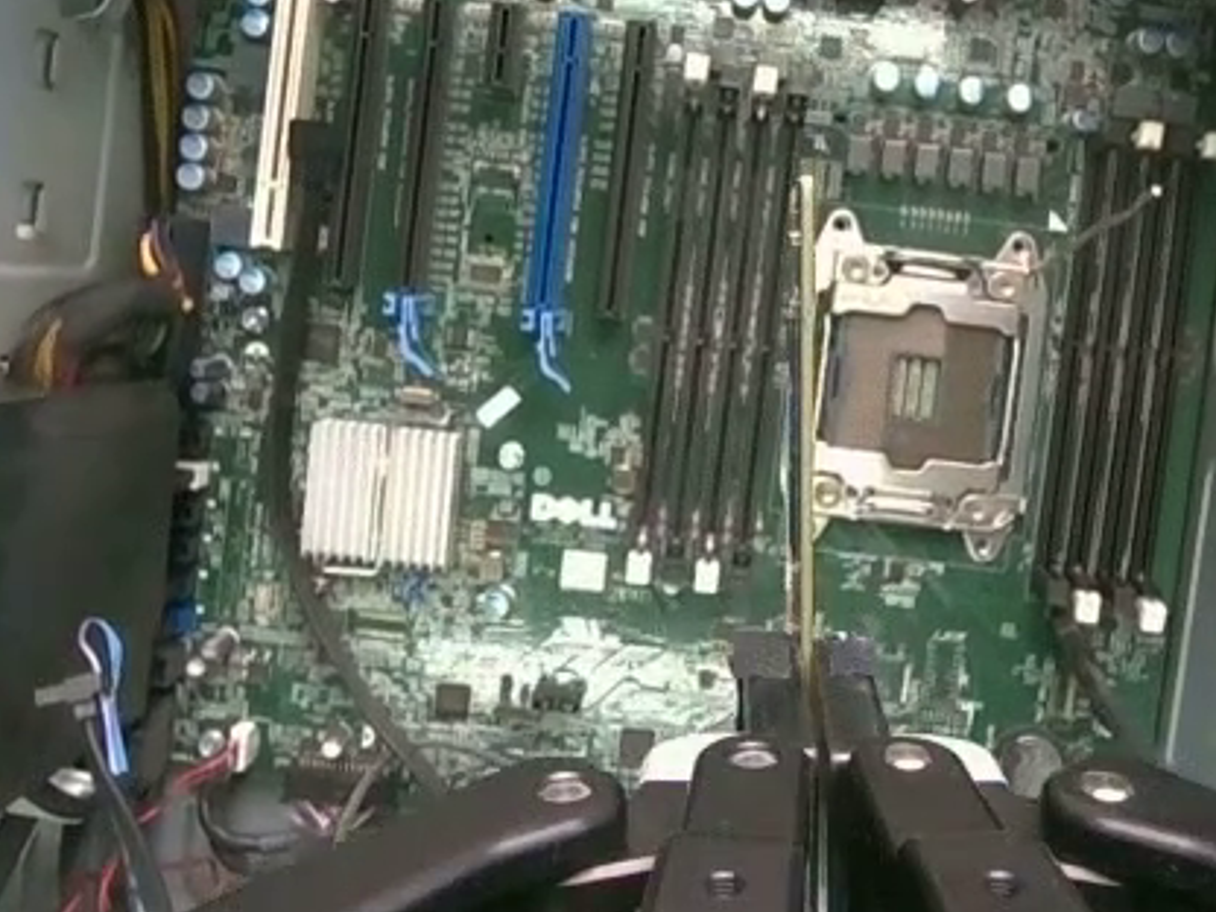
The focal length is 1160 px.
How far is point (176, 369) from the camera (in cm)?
33.6
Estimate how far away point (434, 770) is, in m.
0.348
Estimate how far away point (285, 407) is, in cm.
34.9
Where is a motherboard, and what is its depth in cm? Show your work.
Location: (586, 86)
Edges: (209, 306), (1205, 339)
Apparent span = sqrt((1205 - 209)**2 + (339 - 306)**2) = 997 px
Actual span ~ 30.8 cm
Distance = focal length * actual span / apparent span = 1160 * 30.8 / 997 = 35.8 cm
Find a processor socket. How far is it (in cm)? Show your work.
Location: (928, 334)
Edges: (900, 523), (935, 253)
Apparent span = sqrt((935 - 900)**2 + (523 - 253)**2) = 272 px
Actual span ~ 8.4 cm
Distance = focal length * actual span / apparent span = 1160 * 8.4 / 272 = 35.8 cm
